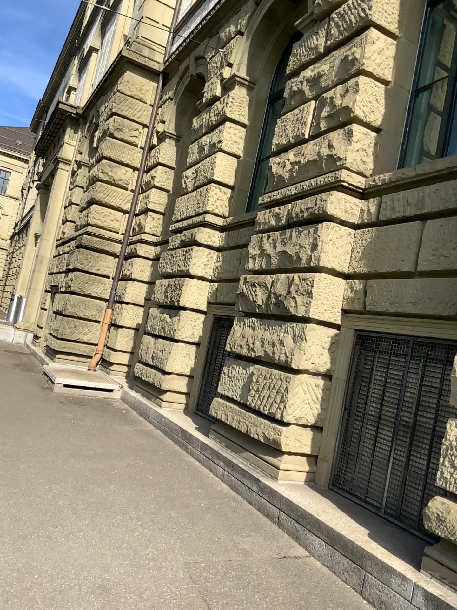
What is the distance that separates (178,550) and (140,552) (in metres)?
0.28

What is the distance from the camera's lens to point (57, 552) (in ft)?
10.3

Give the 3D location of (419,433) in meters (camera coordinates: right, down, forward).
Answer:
(1.58, 1.12, 4.19)

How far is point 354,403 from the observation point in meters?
4.98

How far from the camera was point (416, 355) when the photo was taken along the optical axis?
14.2 ft

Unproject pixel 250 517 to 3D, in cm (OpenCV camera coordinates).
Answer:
(18, 181, 421)

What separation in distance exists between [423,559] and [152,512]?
1.97 m

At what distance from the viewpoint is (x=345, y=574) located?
3.51m

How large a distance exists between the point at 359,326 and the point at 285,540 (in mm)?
2047

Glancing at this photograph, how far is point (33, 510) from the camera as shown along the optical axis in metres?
3.65

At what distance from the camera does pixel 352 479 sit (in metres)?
4.77

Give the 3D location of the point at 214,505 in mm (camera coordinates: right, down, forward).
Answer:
(-114, 1752, 4305)

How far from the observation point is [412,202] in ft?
14.8

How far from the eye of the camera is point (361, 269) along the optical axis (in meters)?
4.93

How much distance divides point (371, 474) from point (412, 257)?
1.96m

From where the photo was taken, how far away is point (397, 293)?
445cm
